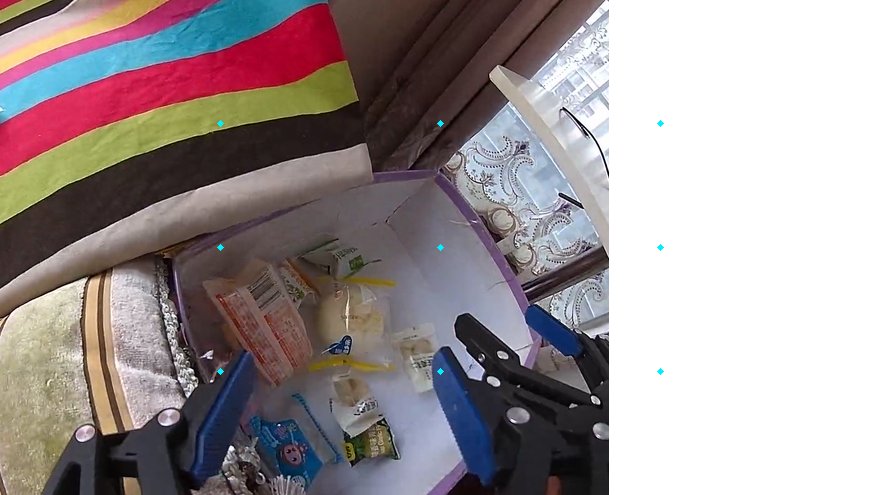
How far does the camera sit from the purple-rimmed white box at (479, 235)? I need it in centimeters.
32.1 cm
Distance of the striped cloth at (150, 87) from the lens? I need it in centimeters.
21.4 cm
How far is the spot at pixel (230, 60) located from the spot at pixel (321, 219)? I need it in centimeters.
18.2 cm
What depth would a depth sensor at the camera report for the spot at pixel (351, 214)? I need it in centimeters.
33.8 cm
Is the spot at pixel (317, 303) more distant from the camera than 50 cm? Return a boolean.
false
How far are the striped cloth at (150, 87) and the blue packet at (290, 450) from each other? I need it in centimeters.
31.0 cm
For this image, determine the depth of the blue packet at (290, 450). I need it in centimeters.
20.8 cm
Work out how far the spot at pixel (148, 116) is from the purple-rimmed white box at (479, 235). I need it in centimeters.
34.9 cm
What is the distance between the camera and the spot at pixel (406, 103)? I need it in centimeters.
74.6 cm
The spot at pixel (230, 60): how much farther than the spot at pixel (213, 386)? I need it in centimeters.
16.4 cm
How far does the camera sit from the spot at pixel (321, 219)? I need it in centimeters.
30.3 cm
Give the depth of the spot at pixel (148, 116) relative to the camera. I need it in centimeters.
20.1 cm
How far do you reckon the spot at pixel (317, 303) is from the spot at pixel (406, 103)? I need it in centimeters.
67.0 cm
